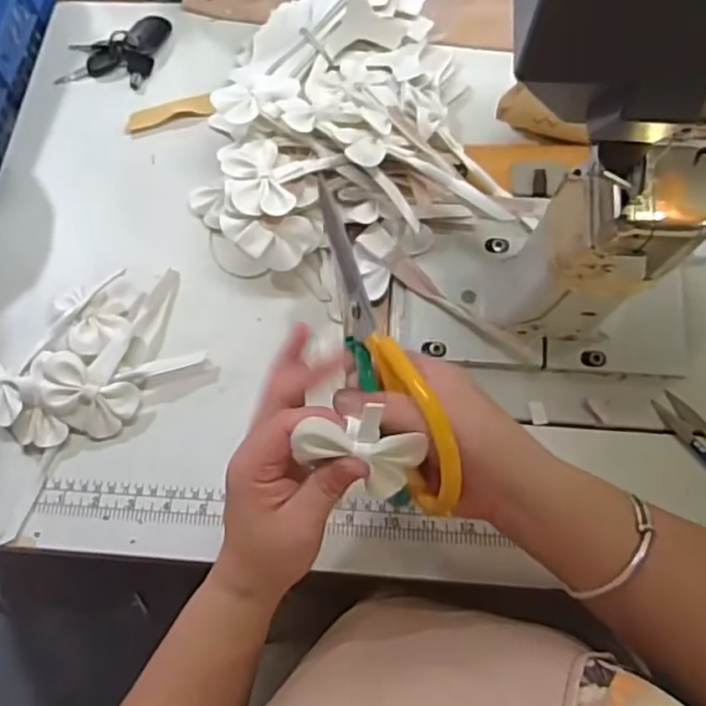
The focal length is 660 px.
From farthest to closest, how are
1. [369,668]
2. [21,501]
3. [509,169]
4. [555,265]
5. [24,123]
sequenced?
[24,123] > [509,169] > [21,501] > [555,265] > [369,668]

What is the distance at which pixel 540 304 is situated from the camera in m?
0.445

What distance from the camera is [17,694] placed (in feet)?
3.447

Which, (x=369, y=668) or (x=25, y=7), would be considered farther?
(x=25, y=7)

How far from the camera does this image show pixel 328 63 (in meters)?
0.581

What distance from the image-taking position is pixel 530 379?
484mm

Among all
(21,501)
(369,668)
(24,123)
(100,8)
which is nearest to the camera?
(369,668)

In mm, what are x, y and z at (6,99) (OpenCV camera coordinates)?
(-329, -240, 616)

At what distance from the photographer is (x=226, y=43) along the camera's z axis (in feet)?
2.078

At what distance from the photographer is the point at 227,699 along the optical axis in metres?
0.374

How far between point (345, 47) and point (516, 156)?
18.2 cm

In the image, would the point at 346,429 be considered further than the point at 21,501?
No

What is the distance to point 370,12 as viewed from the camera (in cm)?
56.2

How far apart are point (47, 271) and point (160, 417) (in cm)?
16.5

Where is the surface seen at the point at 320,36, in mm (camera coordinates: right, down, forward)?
(-29, -274, 579)

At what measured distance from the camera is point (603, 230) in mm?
338

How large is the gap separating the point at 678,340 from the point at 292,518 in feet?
1.039

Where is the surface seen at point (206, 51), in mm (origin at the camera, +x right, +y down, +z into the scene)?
(-140, -286, 627)

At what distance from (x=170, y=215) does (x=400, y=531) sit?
1.052 ft

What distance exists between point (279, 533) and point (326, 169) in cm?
27.4

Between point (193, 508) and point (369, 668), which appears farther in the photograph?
point (193, 508)

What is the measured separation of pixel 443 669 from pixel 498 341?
238 millimetres

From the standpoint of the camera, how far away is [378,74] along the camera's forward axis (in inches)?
22.44
